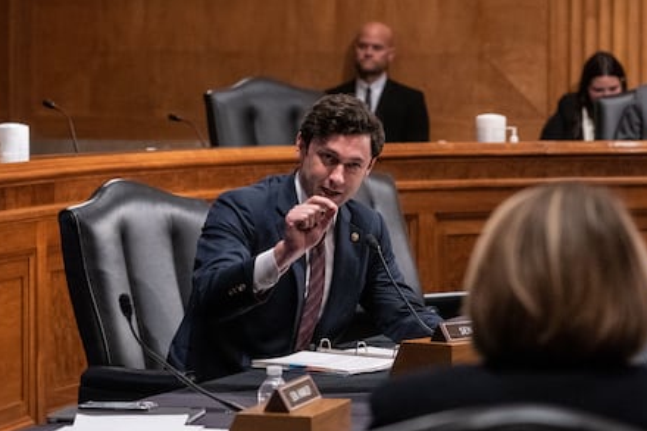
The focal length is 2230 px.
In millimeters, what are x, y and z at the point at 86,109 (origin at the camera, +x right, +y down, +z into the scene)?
(-1385, -618, 13007)

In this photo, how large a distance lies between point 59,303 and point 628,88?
200 inches

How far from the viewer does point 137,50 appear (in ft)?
42.4

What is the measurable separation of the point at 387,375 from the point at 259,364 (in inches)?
15.3

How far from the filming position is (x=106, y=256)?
213 inches

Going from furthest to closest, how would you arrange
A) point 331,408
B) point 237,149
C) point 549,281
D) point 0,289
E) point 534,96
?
point 534,96
point 237,149
point 0,289
point 331,408
point 549,281

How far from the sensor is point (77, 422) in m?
4.01

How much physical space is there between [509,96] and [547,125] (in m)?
0.84

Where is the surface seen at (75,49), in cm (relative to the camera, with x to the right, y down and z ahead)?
(-145, -97, 1308)

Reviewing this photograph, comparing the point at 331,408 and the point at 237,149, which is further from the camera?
the point at 237,149

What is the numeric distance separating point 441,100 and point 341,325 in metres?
6.83

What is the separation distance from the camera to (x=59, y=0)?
13.1m

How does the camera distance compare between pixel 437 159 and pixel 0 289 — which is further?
pixel 437 159

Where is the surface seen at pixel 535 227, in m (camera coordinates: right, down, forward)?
(0.24, 0.01, 2.51)

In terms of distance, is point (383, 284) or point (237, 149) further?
point (237, 149)

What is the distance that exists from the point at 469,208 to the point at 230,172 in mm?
1243

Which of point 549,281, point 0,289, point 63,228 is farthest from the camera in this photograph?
point 0,289

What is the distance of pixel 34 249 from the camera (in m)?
7.52

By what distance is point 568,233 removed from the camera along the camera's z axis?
8.23 ft

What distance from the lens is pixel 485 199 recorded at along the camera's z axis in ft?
31.0

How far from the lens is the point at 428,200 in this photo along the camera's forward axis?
9.42m

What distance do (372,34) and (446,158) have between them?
8.79 feet

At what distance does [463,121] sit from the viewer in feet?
40.8
